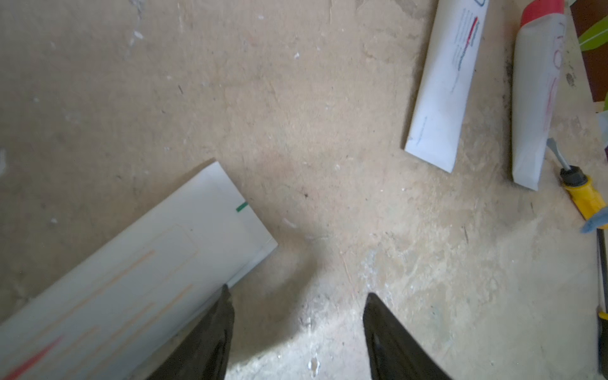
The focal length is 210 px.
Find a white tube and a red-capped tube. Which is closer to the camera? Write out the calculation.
White tube: pixel (131, 280), depth ≈ 8.9 cm
Red-capped tube: pixel (536, 98), depth ≈ 18.6 cm
Compare the depths: 8.9 < 18.6
Answer: white tube
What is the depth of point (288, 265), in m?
0.115
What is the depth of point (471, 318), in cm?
16.0
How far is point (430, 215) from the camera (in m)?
0.154
